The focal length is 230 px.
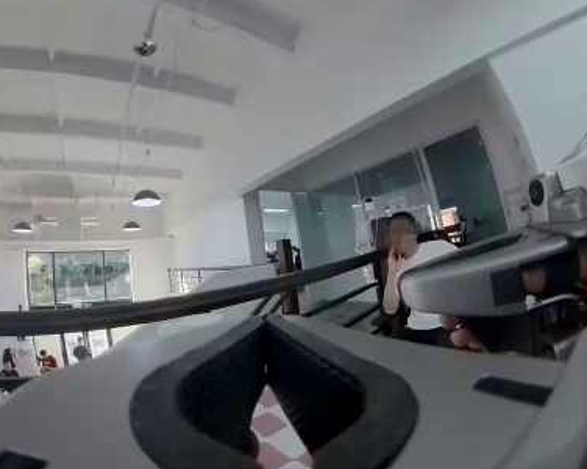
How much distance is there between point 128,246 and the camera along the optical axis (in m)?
5.477

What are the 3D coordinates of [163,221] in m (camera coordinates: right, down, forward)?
(-3.760, -0.304, 6.158)

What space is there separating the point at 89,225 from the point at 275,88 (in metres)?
5.869

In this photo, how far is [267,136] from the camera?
295.5 cm

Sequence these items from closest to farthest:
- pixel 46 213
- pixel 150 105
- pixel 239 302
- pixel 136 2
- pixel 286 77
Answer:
pixel 239 302 → pixel 136 2 → pixel 286 77 → pixel 150 105 → pixel 46 213

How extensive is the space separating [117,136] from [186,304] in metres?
4.372

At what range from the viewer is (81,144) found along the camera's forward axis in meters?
3.293

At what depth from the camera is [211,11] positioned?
164.0 cm

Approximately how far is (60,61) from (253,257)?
419.6 cm

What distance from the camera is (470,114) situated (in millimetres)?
2589

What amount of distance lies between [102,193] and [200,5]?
5.414 m

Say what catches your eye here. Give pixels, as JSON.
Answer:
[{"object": "cloth", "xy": [278, 468]}]

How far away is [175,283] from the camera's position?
5.983m

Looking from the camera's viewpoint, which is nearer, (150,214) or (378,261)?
(378,261)

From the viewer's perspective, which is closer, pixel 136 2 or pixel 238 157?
pixel 136 2

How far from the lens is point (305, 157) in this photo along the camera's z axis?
103.48 inches

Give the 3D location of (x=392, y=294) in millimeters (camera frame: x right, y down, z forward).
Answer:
(632, 390, 1482)

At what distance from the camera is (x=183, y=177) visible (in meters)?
5.505
